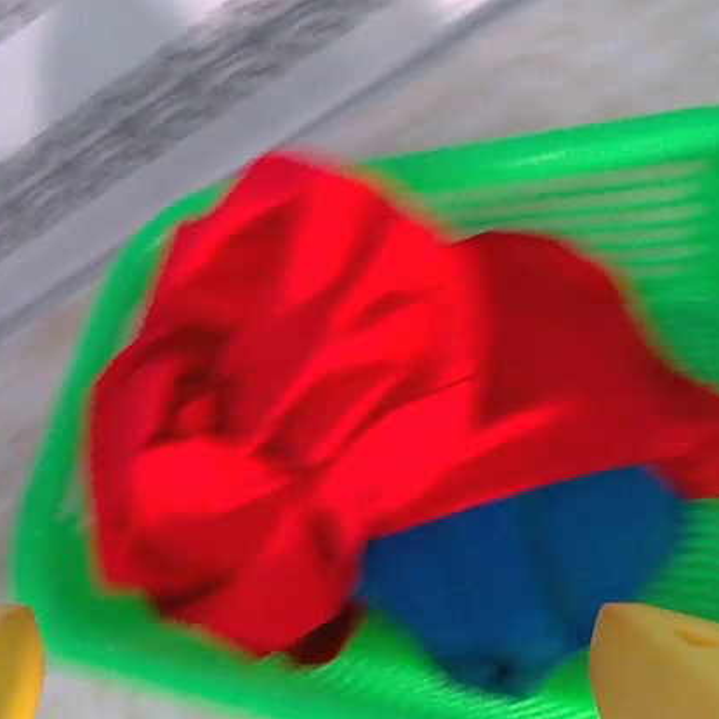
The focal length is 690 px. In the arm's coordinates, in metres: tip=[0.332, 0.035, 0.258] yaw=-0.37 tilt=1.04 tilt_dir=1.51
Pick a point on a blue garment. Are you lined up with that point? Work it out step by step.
Blue garment: pixel (521, 565)
Going straight down, the gripper lands at: (573, 716)
Gap right in the image: about -0.002 m
Gap up in the image: about 0.050 m
Image right, in the arm's axes = (cos(yaw), sin(yaw)) = (cos(-0.37), sin(-0.37)) = (0.932, -0.362)
Image up, in the arm's axes = (-sin(yaw), cos(yaw)) = (0.362, 0.932)
Move = gap right * image right + gap up * image up = -0.002 * (0.932, -0.362) + 0.050 * (0.362, 0.932) = (0.016, 0.047) m
New position = tip + move = (0.332, 0.035) + (0.016, 0.047) = (0.348, 0.082) m
Distance to move = sqrt(0.016^2 + 0.047^2) = 0.050 m
Lined up (within 0.02 m)? 0.050 >= 0.02, so no
